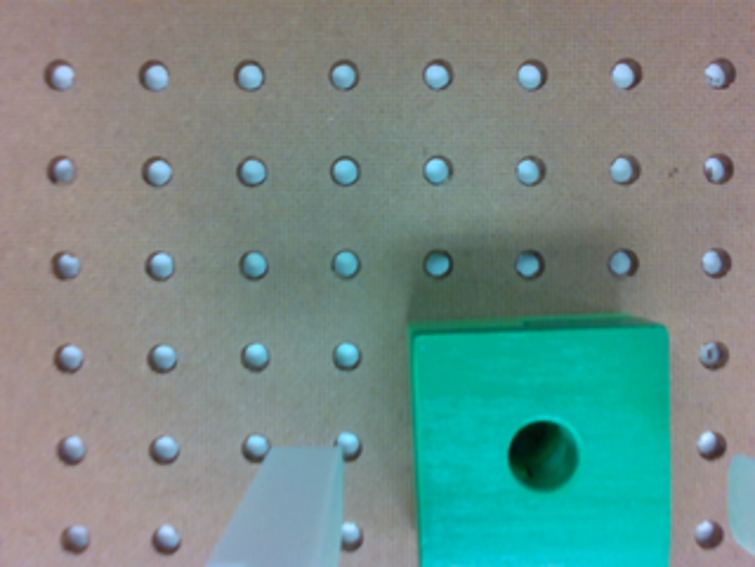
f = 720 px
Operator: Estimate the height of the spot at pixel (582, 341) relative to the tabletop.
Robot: Its height is 3.0 cm.
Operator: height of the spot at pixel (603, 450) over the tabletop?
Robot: Its height is 3.0 cm.
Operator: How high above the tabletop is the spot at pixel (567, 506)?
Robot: It's 3.0 cm up.
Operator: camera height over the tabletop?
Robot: The camera is at 19.2 cm.
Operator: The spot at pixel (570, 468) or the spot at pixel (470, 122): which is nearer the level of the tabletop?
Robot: It's the spot at pixel (470, 122).
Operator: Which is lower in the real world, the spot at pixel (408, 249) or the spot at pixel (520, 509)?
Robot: The spot at pixel (408, 249) is lower.
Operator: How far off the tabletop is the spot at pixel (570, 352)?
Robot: Its height is 3.0 cm.
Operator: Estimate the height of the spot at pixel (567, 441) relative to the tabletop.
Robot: Its height is 2.4 cm.
